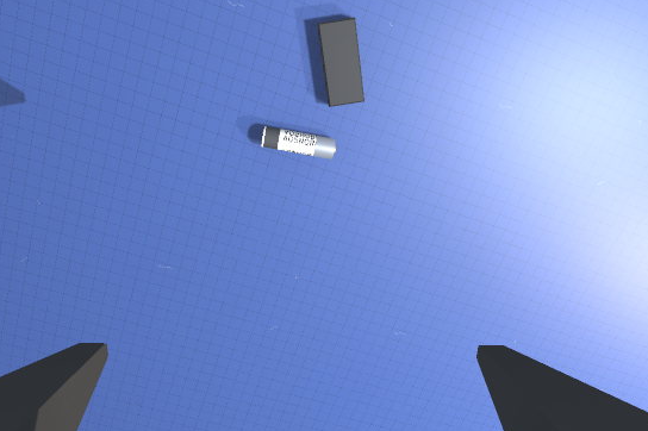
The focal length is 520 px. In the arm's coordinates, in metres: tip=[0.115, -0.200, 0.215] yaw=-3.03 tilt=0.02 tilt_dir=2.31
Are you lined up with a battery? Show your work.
Battery: pixel (298, 142)
Going straight down, the gripper lands at: (294, 145)
Error right in the image ≈ 0.003 m
Error up in the image ≈ 0.003 m
Image right, in the arm's axes = (cos(yaw), sin(yaw)) = (cos(-3.03), sin(-3.03)) = (-0.994, -0.111)
Image up, in the arm's axes = (-sin(yaw), cos(yaw)) = (0.111, -0.994)
Move = error right · image right + error up · image up = 0.003 · (-0.994, -0.111) + 0.003 · (0.111, -0.994) = (-0.003, -0.003) m
New position = tip + move = (0.115, -0.200) + (-0.003, -0.003) = (0.112, -0.203) m
Length of the move = √((-0.003)² + (-0.003)²) = 0.004 m
Lined up (within 0.02 m)? 0.004 < 0.02, so yes
